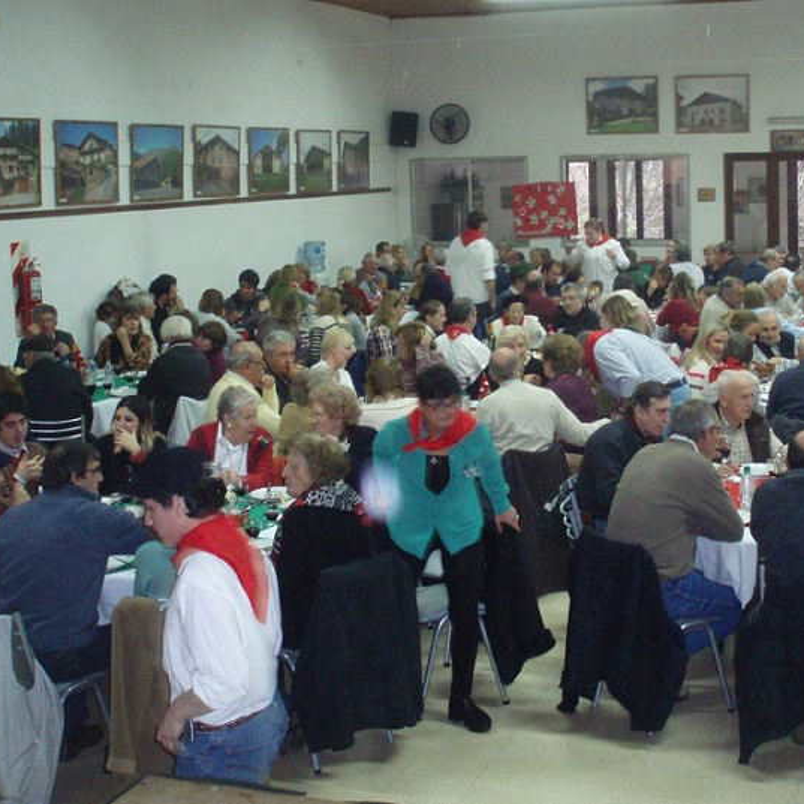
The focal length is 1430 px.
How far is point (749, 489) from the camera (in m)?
5.988
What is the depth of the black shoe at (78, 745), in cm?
529.7
